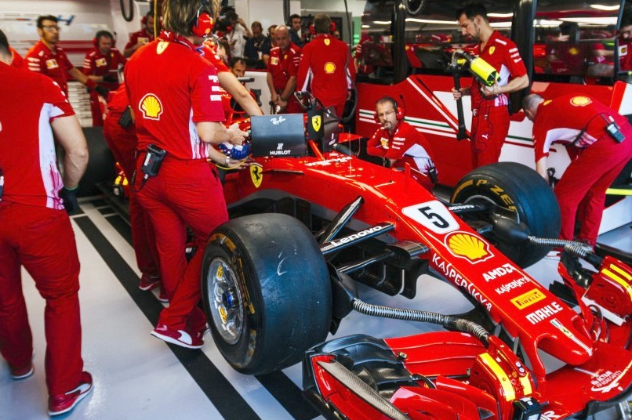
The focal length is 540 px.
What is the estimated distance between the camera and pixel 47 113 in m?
2.18

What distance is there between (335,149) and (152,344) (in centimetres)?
156

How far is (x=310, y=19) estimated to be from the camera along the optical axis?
32.8 ft

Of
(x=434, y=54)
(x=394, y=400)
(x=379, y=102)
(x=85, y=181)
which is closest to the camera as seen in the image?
(x=394, y=400)

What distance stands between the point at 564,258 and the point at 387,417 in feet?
4.15

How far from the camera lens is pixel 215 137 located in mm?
2532

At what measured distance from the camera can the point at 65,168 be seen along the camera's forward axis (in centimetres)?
240

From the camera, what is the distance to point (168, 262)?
291 centimetres

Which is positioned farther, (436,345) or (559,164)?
(559,164)

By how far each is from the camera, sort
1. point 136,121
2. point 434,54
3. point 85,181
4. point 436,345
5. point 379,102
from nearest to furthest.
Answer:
point 436,345 < point 136,121 < point 379,102 < point 85,181 < point 434,54

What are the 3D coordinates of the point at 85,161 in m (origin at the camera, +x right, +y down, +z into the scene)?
(-0.96, -0.22, 2.36)

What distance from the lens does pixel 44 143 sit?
219 cm

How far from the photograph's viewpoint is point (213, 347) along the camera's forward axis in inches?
116

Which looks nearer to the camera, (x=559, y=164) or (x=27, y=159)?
(x=27, y=159)

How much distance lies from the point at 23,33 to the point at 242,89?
773 centimetres

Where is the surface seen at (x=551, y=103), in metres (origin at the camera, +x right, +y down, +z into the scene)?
(1.57, -0.71, 3.38)

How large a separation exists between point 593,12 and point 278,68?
13.5 ft

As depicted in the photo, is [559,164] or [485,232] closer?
[485,232]

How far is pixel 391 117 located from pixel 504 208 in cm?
139

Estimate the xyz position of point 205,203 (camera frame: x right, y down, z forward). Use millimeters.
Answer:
(-527, -41, 2695)

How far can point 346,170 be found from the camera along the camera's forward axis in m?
3.04

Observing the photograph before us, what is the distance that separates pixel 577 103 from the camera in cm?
326

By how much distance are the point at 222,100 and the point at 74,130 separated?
2.10 feet
